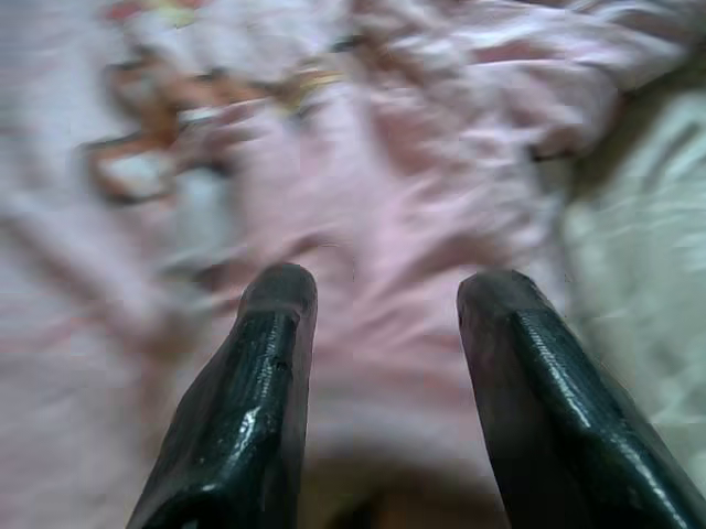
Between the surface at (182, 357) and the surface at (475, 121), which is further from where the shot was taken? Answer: surface at (475, 121)
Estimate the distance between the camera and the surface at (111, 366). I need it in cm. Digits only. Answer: 20.9
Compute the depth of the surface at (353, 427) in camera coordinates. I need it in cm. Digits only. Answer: 12.3
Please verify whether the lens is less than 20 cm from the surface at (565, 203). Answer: No.
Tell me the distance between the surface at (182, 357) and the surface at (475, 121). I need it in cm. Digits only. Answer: 19.3
